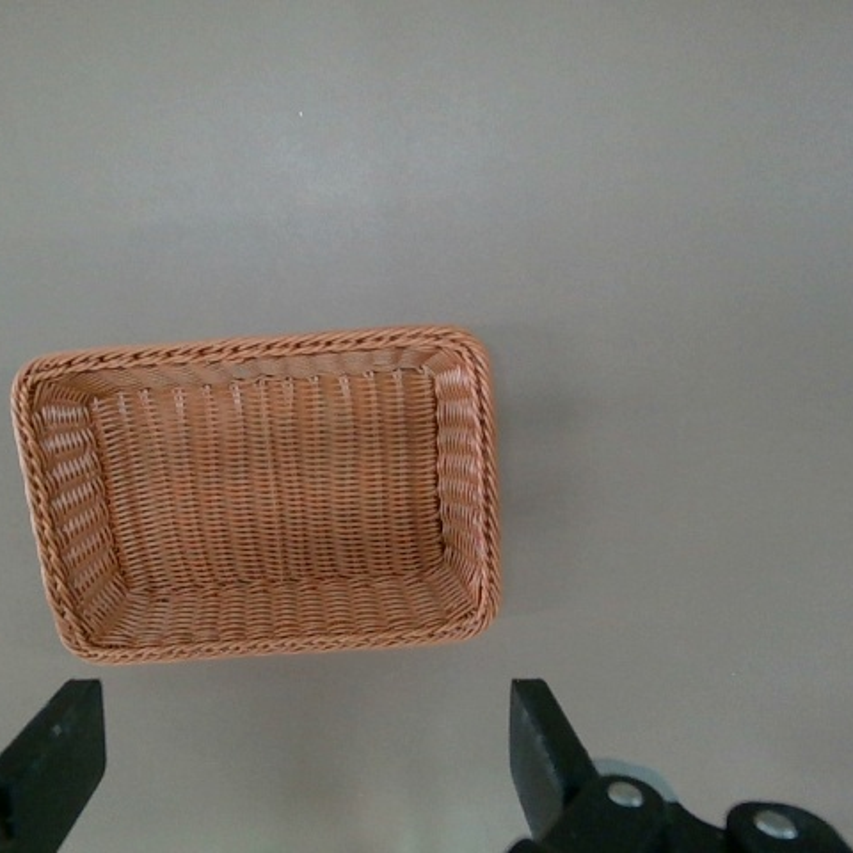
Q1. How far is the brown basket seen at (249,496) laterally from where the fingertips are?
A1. Left by 7.4 cm

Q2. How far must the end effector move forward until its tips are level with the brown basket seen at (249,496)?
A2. 39.8 cm

